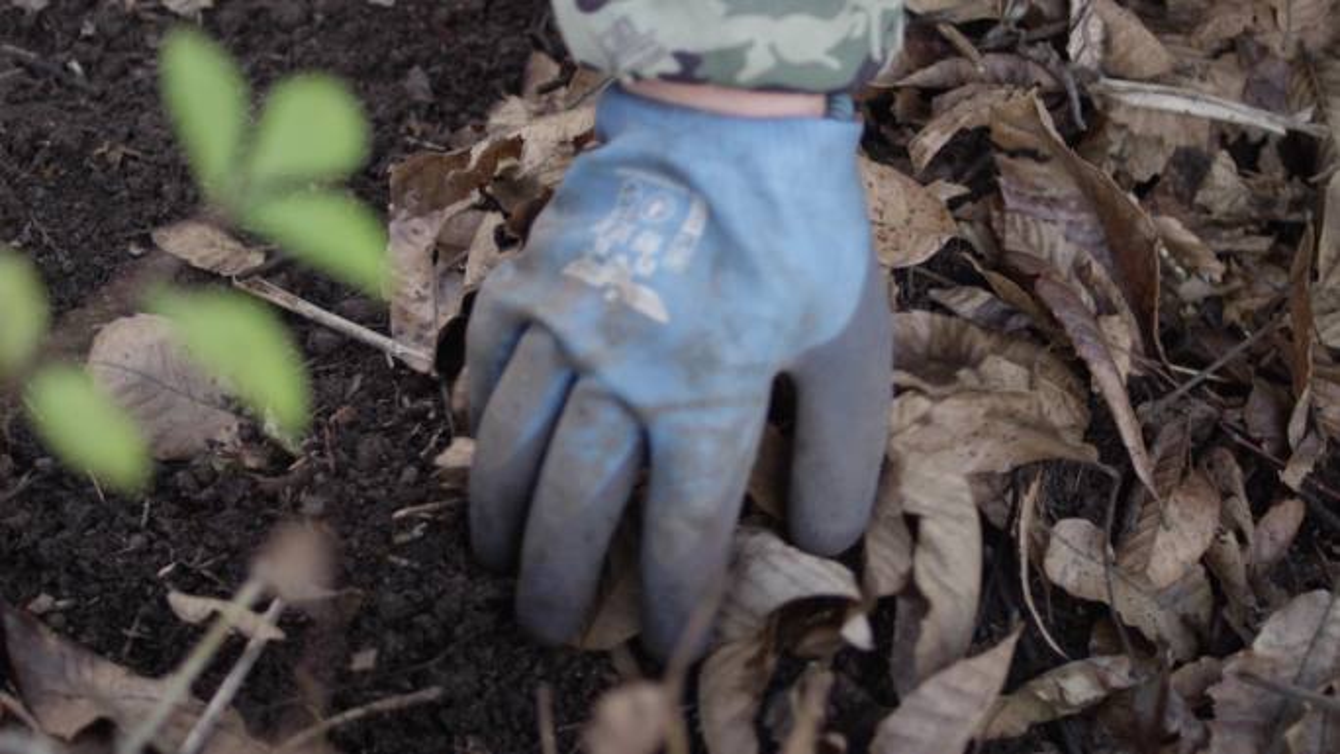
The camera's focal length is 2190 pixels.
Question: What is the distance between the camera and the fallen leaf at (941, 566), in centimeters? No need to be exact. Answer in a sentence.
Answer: From where the picture was taken, the fallen leaf at (941, 566) is about 72 centimeters away.

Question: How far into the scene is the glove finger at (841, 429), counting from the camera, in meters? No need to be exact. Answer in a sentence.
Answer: Seen from the camera, the glove finger at (841, 429) lies at a depth of 0.69 meters.

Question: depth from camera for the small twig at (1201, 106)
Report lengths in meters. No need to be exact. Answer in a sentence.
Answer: The small twig at (1201, 106) appears at a camera distance of 0.89 meters.

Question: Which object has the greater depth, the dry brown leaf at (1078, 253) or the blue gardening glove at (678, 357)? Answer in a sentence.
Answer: When the dry brown leaf at (1078, 253) and the blue gardening glove at (678, 357) are compared by camera distance, the farther is the dry brown leaf.

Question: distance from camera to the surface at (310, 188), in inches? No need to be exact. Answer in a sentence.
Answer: Measured from the camera, the surface at (310, 188) is 33 inches away.

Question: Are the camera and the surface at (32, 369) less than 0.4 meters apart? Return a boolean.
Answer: False

